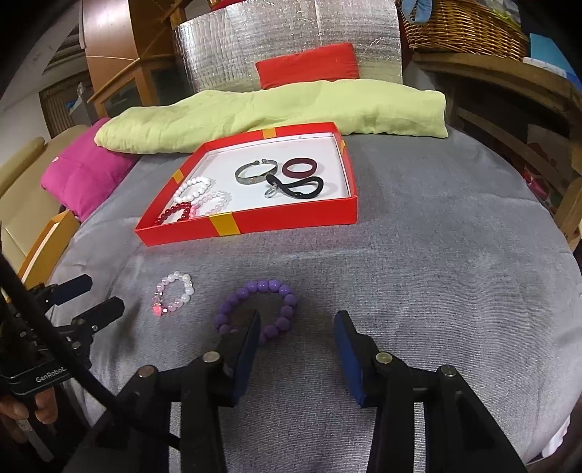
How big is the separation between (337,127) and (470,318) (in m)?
0.392

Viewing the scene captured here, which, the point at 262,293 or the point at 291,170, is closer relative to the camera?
the point at 262,293

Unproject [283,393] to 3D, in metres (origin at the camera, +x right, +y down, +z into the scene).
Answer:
(-0.005, 0.098, 0.116)

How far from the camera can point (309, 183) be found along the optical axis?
0.869 feet

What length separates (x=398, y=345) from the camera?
0.123 meters

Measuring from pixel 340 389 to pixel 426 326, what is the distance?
2.93 inches

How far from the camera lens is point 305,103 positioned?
1.431ft

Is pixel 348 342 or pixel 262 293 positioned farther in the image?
pixel 262 293

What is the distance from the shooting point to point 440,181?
25.6 cm

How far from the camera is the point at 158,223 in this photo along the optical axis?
277mm

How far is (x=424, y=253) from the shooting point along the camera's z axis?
173mm

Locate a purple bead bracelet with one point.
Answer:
[260,307]

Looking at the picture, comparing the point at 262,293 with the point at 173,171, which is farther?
the point at 173,171

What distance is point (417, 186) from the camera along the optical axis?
0.252 metres

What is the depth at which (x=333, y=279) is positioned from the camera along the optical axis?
0.170 metres

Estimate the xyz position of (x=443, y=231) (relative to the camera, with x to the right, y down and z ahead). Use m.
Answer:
(0.153, -0.008, 0.189)

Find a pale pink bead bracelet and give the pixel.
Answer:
(172, 296)

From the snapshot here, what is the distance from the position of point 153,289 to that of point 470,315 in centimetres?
28.9

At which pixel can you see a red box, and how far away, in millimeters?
(226, 226), 222 millimeters

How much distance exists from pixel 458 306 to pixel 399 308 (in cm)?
5.2
